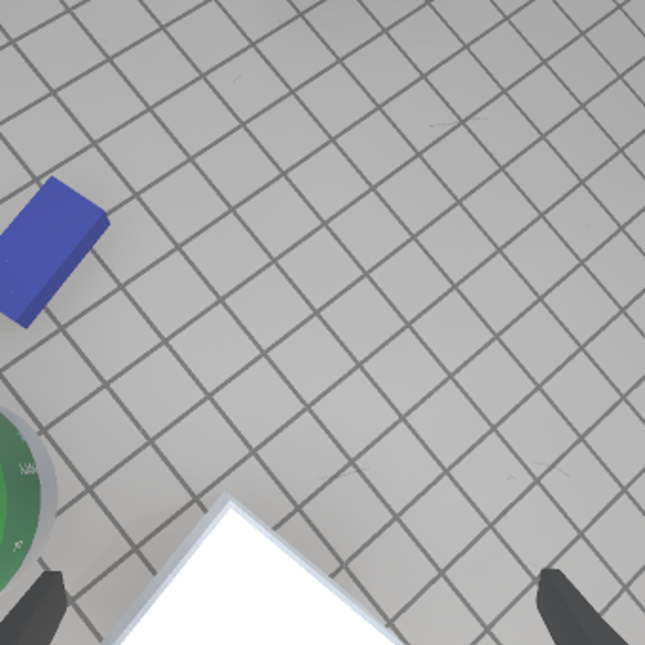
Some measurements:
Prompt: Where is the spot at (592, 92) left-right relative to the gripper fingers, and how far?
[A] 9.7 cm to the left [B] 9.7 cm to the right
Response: B

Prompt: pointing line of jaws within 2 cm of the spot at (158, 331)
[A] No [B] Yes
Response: A

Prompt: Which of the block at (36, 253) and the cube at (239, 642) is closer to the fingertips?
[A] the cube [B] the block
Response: A

